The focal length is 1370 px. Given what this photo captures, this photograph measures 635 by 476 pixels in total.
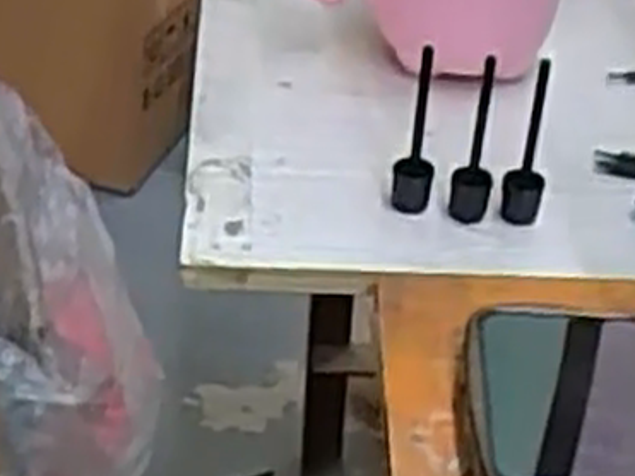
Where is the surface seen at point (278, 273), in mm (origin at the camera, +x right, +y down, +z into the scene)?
(-13, 12, 462)

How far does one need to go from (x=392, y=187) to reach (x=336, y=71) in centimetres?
9.7

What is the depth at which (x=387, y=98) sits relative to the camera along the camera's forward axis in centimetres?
54.8

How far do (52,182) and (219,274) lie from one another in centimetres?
66.0

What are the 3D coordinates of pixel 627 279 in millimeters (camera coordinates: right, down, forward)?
(106, 14, 465)

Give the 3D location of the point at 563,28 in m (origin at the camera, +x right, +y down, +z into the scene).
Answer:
(0.108, -0.091, 0.590)

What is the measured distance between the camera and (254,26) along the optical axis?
60.1 centimetres

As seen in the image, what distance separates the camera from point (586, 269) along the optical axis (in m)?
0.474

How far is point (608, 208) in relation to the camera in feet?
1.657

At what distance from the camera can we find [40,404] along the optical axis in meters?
0.831

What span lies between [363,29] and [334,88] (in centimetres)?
4.0

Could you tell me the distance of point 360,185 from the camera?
0.496 m

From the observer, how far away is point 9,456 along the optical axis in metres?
0.841

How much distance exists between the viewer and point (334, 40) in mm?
585

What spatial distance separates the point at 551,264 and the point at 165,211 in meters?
1.185

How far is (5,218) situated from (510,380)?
49.0 cm

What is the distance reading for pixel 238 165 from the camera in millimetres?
505
